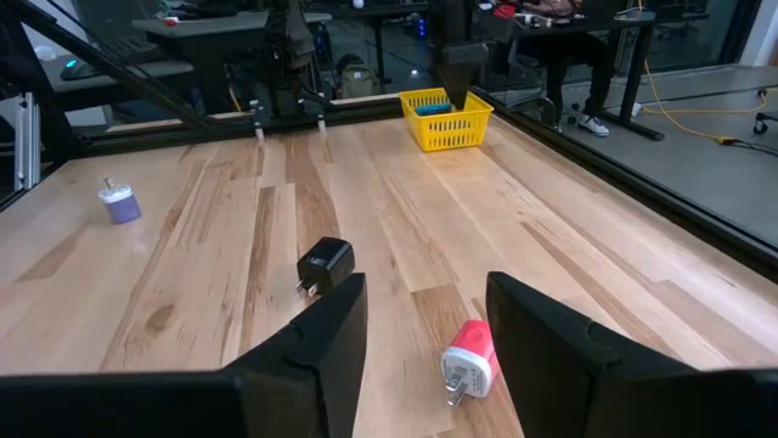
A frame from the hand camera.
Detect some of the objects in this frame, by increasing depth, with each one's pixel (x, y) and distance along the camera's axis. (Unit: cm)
black power adapter: [331, 260]; 31.3 cm
purple and white charger: [120, 202]; 45.0 cm
backpack: [358, 79]; 372.7 cm

